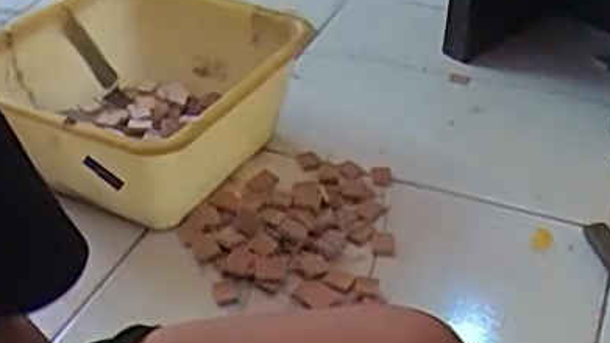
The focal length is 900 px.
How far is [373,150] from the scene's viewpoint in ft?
3.399

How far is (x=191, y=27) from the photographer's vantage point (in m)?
0.974

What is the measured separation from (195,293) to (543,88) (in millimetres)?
481

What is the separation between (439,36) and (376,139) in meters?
0.181

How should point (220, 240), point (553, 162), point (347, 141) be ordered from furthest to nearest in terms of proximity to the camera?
point (347, 141) > point (553, 162) > point (220, 240)

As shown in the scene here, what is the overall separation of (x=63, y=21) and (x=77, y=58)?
41 millimetres

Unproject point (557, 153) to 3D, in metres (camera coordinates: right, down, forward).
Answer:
(0.259, -0.018, 0.924)

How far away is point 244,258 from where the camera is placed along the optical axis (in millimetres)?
769

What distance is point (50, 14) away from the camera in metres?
0.913

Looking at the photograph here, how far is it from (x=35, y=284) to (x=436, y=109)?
2.201 feet

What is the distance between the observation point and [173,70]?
998 mm

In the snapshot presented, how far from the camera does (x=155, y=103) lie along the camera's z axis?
960mm

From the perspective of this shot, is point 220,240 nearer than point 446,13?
Yes

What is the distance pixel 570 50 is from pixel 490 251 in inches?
14.35

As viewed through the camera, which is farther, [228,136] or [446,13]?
[446,13]

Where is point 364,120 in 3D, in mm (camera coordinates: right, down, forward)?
(69, -59, 1054)

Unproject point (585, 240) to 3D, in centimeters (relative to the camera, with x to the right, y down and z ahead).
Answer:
(24.7, 6.1, 79.4)

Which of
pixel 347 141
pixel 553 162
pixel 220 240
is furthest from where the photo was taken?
pixel 347 141

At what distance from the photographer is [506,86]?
1014mm

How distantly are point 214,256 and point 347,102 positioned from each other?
0.360 m

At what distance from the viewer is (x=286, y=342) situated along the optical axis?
560 millimetres

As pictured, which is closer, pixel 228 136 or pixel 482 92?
pixel 228 136

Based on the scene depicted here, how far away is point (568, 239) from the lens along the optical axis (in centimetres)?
80.3
